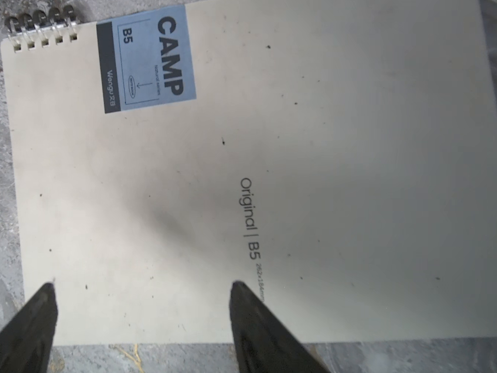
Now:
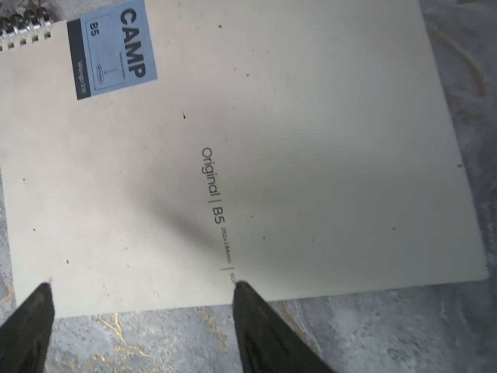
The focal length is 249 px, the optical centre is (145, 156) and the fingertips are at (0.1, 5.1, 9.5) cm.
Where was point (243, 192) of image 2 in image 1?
[282, 228]
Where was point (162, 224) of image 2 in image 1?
[192, 254]
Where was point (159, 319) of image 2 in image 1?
[182, 352]
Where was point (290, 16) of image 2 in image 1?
[346, 43]
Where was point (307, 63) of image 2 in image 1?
[359, 97]
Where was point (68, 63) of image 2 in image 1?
[96, 70]
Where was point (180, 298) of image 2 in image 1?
[207, 333]
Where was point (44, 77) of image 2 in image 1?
[67, 84]
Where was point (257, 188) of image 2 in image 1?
[297, 226]
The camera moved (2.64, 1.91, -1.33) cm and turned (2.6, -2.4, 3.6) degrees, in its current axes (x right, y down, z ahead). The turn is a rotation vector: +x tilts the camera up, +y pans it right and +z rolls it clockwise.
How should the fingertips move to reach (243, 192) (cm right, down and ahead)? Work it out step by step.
Same point in image 1: (282, 228)
Lens distortion: small
With the camera's turn undone = (282, 228) rotated by (-2.6, 2.4, -3.6) degrees = (303, 233)
Parallax in x = 303 − 243 = 60 px
Pixels from centre = 303 − 145 = 158 px
Depth = (focal length × move right − pixels from centre × move ahead) / parallax = (249 × 2.64 − 158 × (-1.33)) / 60 = (657.36 − (-210.14)) / 60 = 867.5 / 60 = 14.5 cm
Right of the camera ≈ 5.7 cm
Down from the camera ≈ 1.9 cm
From the fingertips = (right, down, depth) − fingertips = (5.7, 1.9, 14.5) − (0.1, 5.1, 9.5) = (5.6, -3.2, 5.0) cm
Is that point where the fingertips would close? no
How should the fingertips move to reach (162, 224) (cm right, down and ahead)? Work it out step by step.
Same point in image 1: (192, 254)
Lens distortion: small
With the camera's turn undone = (192, 254) rotated by (-2.6, 2.4, -3.6) degrees = (211, 265)
Parallax in x = 211 − 162 = 49 px
Pixels from centre = 211 − 145 = 66 px
Depth = (focal length × move right − pixels from centre × move ahead) / parallax = (249 × 2.64 − 66 × (-1.33)) / 49 = (657.36 − (-87.78)) / 49 = 745.14 / 49 = 15.2 cm
Right of the camera ≈ 1.0 cm
Down from the camera ≈ 3.8 cm
From the fingertips = (right, down, depth) − fingertips = (1.0, 3.8, 15.2) − (0.1, 5.1, 9.5) = (0.9, -1.3, 5.7) cm
Is that point where the fingertips would close? no
